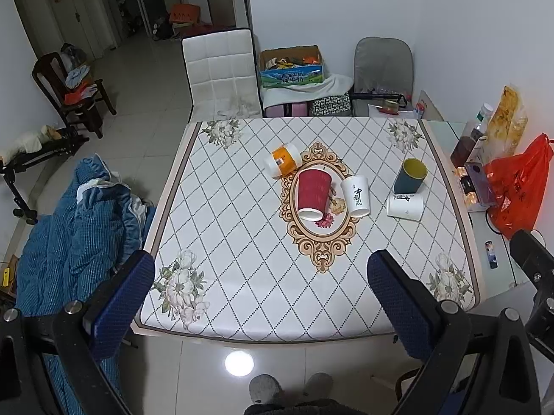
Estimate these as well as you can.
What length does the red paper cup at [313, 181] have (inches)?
5.1 inches
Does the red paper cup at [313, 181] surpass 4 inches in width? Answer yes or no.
no
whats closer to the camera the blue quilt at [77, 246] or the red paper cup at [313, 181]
the red paper cup
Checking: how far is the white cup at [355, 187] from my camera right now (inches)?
24.8 inches
